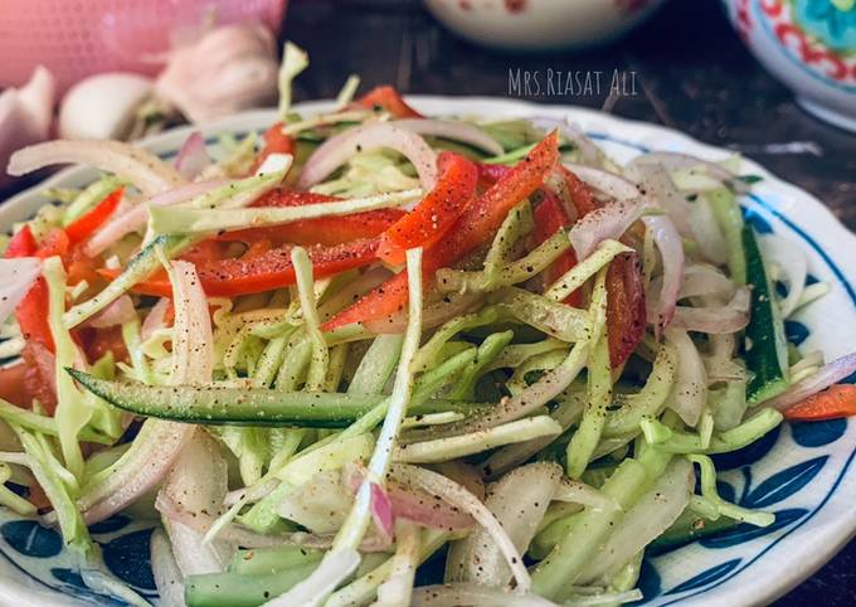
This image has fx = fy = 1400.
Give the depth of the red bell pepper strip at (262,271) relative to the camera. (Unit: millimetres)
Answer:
about 335 mm
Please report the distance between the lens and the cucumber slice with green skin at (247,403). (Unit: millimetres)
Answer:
about 314 mm
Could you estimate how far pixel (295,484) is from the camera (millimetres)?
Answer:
about 311 mm
